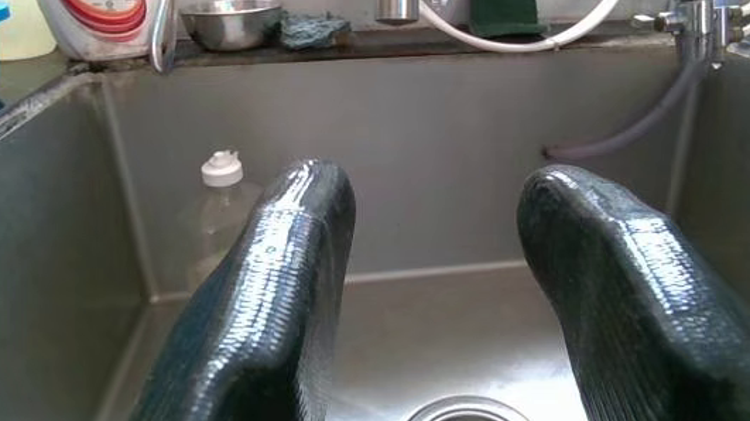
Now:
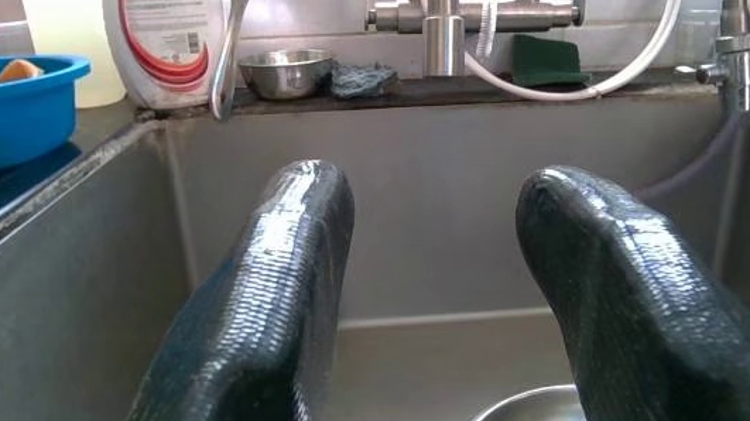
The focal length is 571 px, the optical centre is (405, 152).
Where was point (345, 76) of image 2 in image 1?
[295, 26]
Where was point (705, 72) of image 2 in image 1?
[663, 20]
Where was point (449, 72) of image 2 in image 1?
[403, 15]
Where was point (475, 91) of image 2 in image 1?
[431, 42]
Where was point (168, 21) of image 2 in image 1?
out of view
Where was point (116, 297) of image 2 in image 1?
[51, 260]
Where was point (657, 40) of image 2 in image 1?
out of view
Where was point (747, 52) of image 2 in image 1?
[705, 0]
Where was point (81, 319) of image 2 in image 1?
[10, 285]
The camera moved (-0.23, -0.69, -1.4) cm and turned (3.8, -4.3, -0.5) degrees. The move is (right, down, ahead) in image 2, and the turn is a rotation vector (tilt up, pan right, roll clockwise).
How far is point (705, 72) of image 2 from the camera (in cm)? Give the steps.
In image 1: (663, 20)
Lens distortion: small
Without the rotation = (663, 20) rotated by (-3.8, 4.3, 0.5) degrees = (714, 58)
Parallax in y = 58 − 72 = -14 px
Pixels from centre = 58 − 152 = -94 px
Depth = (focal length × move down − pixels from centre × move ahead) / parallax = (571 × (-0.69) − (-94) × (-1.4)) / (-14) = (-393.99 − 131.6) / (-14) = -525.59 / (-14) = 37.5 cm
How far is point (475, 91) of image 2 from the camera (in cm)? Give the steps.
In image 1: (431, 42)
Lens distortion: small
Without the rotation = (431, 42) rotated by (-3.8, 4.3, 0.5) degrees = (474, 81)
Parallax in y = 81 − 91 = -10 px
Pixels from centre = 81 − 152 = -71 px
Depth = (focal length × move down − pixels from centre × move ahead) / parallax = (571 × (-0.69) − (-71) × (-1.4)) / (-10) = (-393.99 − 99.4) / (-10) = -493.39 / (-10) = 49.3 cm
